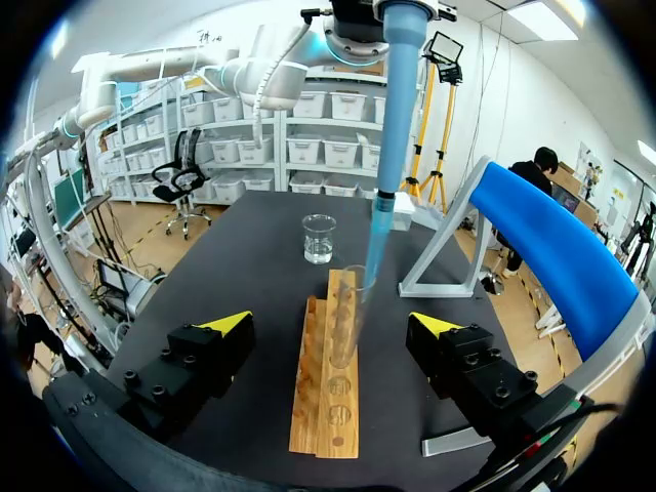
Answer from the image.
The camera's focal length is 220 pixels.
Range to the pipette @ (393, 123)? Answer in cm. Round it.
7
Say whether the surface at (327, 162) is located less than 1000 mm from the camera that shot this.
no
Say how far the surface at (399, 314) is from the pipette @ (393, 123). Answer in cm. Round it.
33
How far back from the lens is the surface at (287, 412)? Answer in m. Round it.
0.20
